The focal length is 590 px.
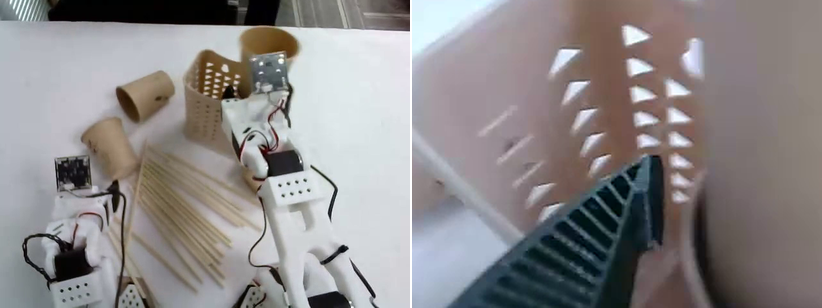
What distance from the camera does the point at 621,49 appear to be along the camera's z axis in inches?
8.70

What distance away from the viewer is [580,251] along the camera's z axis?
10.5cm

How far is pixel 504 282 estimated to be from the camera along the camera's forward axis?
0.097m

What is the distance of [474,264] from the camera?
30.2cm

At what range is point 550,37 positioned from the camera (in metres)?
0.207

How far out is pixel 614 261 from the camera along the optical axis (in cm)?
10.5
